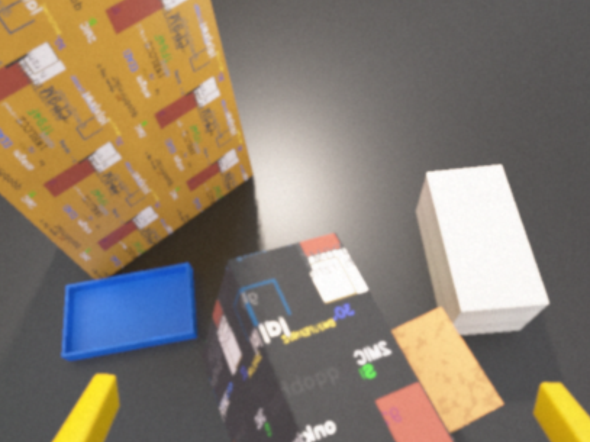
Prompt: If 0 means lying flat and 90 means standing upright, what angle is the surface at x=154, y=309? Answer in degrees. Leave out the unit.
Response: 0

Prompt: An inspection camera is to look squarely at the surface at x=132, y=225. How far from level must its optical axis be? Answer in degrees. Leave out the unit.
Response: 0

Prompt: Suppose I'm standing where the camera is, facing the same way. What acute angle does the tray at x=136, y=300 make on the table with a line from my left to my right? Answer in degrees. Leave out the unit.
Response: 10

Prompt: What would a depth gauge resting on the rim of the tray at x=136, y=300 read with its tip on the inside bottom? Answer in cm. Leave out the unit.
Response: 0.8

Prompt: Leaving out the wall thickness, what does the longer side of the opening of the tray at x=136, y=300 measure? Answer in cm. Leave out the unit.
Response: 7.1

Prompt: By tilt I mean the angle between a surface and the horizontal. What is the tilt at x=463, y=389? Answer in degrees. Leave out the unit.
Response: 0

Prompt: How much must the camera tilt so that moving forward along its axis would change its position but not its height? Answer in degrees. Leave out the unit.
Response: 61

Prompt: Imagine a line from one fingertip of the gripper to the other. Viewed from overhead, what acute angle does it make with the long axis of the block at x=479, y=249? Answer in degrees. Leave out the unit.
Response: 86

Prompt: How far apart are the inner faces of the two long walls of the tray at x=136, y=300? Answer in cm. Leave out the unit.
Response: 3.9

